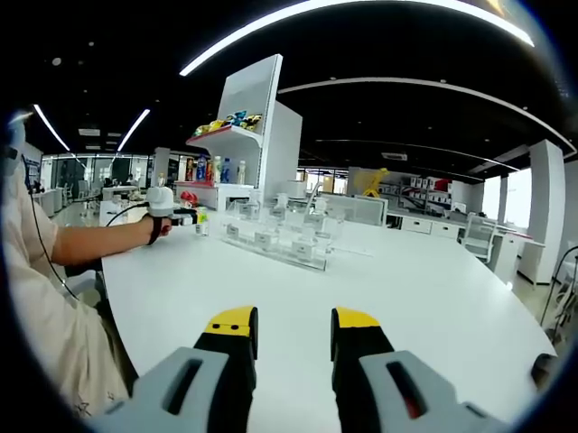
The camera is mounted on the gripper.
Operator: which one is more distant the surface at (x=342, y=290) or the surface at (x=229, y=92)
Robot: the surface at (x=229, y=92)
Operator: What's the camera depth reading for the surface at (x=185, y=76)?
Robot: 191 cm
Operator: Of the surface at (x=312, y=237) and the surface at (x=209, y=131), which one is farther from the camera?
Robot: the surface at (x=209, y=131)
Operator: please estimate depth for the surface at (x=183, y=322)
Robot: 19 cm
